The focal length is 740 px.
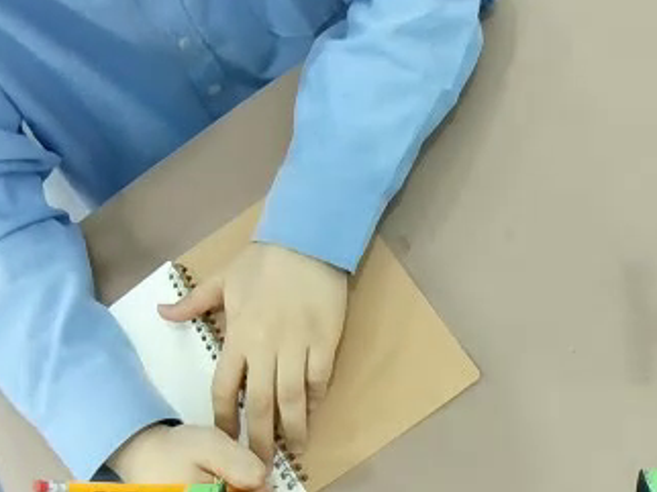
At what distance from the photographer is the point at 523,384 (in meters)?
0.460

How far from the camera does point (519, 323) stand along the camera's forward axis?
47.5 centimetres

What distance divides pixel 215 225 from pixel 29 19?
0.213m

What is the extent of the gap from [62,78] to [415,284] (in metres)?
0.313

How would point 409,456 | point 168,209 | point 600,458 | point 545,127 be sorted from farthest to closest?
point 168,209 → point 545,127 → point 409,456 → point 600,458

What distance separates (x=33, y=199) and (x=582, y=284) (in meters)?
0.412

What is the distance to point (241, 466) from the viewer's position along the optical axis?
43.4 centimetres

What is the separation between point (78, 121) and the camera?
58.7cm

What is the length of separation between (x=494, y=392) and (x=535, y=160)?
0.558ft

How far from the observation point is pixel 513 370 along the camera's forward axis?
465mm

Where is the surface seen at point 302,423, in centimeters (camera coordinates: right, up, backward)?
(-1.8, -11.6, -47.4)

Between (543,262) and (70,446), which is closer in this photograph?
(70,446)

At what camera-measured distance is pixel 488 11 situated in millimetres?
570

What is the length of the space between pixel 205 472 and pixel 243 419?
0.182 feet

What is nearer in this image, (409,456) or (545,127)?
(409,456)

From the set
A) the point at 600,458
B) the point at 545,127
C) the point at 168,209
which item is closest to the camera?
the point at 600,458

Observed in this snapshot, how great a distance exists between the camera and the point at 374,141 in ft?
1.608

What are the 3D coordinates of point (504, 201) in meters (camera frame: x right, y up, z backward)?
(0.124, 0.032, -0.509)

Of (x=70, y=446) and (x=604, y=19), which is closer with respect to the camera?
(x=70, y=446)

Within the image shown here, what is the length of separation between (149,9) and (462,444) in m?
0.386

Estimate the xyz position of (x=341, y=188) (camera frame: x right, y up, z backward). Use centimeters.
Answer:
(0.8, 3.8, -48.7)

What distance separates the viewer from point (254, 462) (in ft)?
1.442

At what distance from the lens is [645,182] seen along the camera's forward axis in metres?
0.483
